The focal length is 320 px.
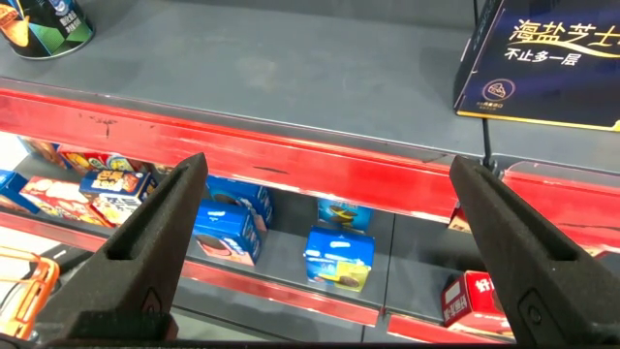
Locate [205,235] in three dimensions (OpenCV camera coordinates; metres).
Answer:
(-0.168, 0.103, 0.526)

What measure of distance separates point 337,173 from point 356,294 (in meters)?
0.408

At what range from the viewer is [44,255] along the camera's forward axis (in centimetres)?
107.1

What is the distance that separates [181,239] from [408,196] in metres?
0.164

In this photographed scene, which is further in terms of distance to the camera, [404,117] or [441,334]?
[441,334]

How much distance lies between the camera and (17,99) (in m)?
0.260

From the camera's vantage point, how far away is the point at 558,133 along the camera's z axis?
20.6 cm

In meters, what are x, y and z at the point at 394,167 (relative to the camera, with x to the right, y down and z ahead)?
(0.058, -0.004, 0.209)

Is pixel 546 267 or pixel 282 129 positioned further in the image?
pixel 282 129

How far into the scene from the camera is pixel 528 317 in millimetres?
79

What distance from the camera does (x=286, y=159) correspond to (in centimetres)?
22.7

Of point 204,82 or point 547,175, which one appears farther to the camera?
point 204,82

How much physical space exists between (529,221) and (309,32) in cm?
24.9

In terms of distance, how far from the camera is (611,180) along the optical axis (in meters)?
0.185

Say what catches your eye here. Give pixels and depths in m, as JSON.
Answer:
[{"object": "red lip", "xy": [288, 157], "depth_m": 0.226}]

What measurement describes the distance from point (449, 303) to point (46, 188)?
0.759 metres

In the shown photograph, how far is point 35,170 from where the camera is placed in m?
0.736

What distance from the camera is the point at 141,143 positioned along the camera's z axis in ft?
0.831
